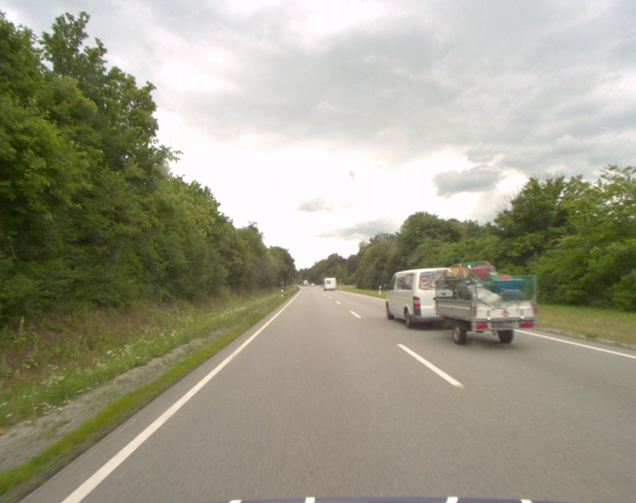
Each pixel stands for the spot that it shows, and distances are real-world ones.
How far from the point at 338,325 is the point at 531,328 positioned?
9.77 metres

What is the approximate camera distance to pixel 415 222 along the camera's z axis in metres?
77.5

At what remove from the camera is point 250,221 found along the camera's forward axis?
6988 centimetres

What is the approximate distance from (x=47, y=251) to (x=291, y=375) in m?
6.95

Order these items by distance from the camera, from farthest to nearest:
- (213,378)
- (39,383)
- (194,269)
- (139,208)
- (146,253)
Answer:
(194,269) → (146,253) → (139,208) → (39,383) → (213,378)

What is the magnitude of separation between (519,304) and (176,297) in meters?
18.1

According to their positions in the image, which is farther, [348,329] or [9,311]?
[348,329]

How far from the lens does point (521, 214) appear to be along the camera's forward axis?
38223mm

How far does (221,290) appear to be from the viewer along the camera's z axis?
3365 cm

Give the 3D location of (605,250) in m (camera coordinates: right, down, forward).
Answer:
(17.63, 0.01, 26.34)

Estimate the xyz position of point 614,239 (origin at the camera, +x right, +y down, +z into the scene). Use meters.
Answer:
(19.64, -0.72, 28.58)

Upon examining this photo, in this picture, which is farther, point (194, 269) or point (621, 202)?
point (621, 202)

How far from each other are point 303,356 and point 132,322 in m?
8.61

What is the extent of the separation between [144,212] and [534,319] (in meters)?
16.8

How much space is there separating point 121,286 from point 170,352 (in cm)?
509

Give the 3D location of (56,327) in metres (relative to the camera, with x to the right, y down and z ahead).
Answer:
(-7.08, 2.09, 11.11)

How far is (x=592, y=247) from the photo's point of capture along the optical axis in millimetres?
29647

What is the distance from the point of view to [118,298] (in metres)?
14.4

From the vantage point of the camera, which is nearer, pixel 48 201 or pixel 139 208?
pixel 48 201

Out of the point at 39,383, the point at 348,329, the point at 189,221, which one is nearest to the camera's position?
the point at 39,383

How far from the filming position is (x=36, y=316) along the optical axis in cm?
950

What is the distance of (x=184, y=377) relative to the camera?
749 cm

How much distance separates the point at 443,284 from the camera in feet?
35.0
